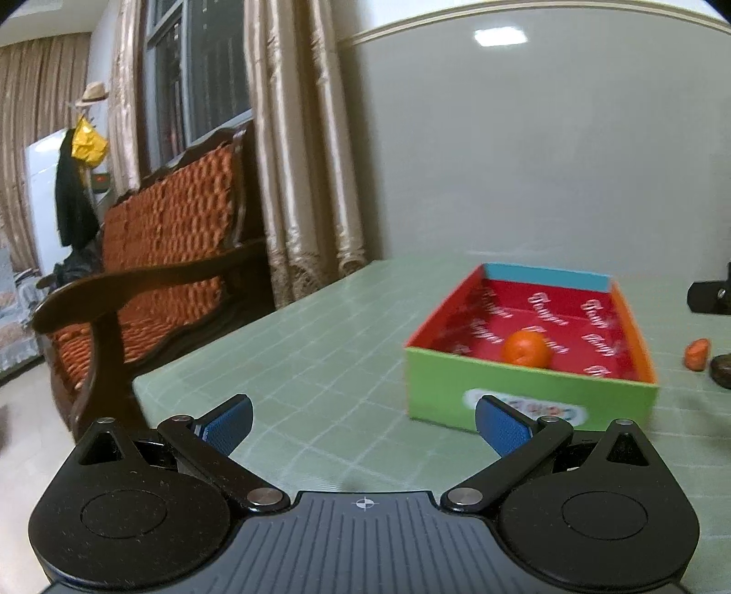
nearer to lens (the point at [548, 469] / the point at [439, 336]): point at [548, 469]
the orange at [525, 348] camera range (millimetres): 276
camera range to the point at [565, 276] (millimetres): 356
camera depth of the point at [399, 379] (millimetres): 295
